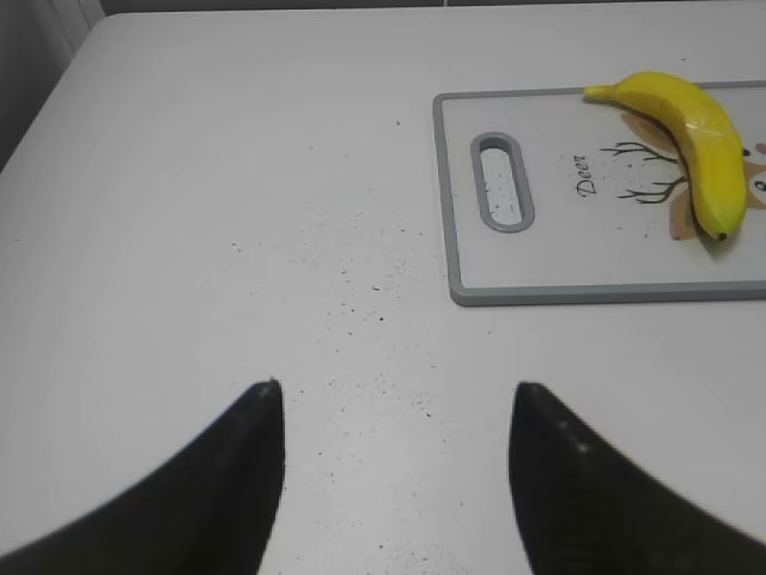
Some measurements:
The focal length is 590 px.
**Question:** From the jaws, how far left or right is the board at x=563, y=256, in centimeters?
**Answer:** Probably 12.0 centimeters right.

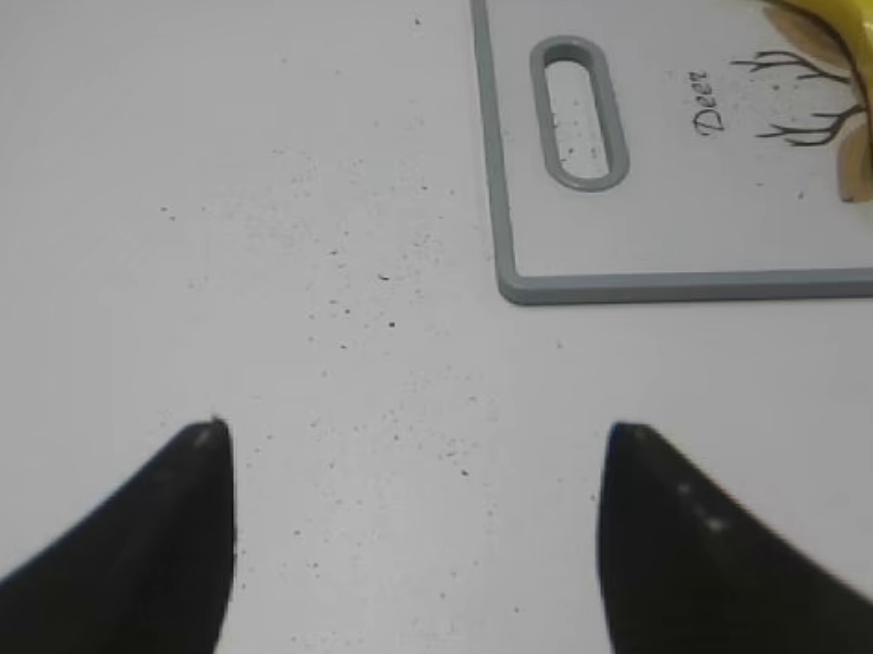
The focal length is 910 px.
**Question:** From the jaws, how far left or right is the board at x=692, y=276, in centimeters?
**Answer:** Probably 12.3 centimeters right.

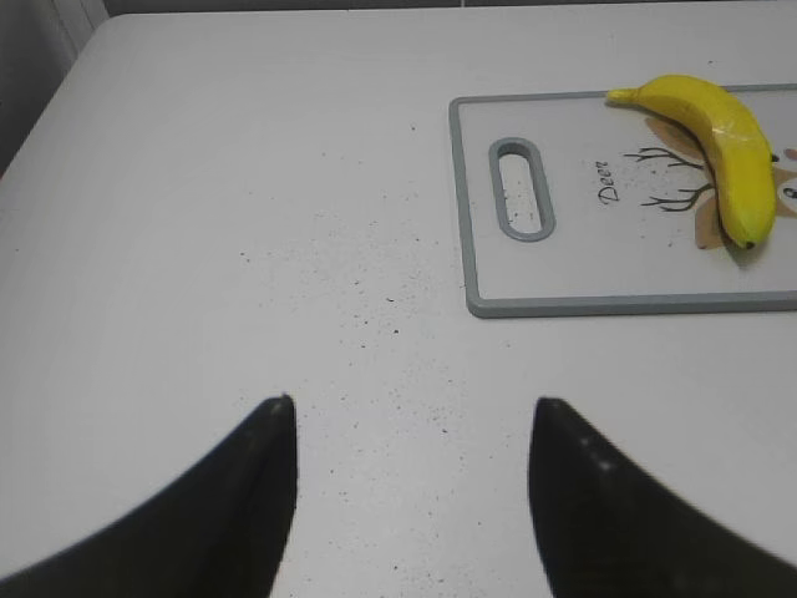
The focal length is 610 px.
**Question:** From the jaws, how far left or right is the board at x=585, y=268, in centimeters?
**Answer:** Probably 12.0 centimeters right.

